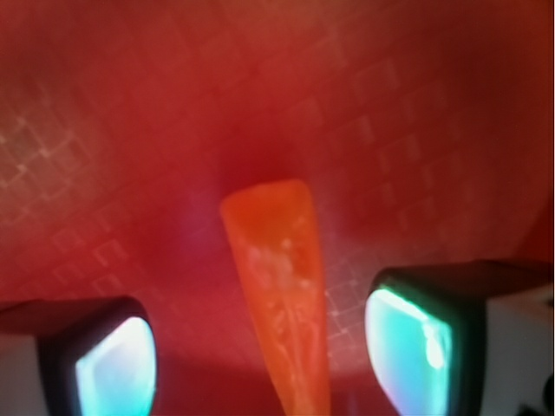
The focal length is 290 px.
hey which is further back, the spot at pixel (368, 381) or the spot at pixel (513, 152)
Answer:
The spot at pixel (368, 381)
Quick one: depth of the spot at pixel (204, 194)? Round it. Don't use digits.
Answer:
Seven centimetres
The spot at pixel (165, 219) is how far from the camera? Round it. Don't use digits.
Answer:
Seven centimetres
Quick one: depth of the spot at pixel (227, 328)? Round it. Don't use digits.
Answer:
Eight centimetres
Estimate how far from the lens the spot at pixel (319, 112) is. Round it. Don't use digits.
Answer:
Six centimetres
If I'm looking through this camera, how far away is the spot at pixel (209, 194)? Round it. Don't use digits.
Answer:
Seven centimetres
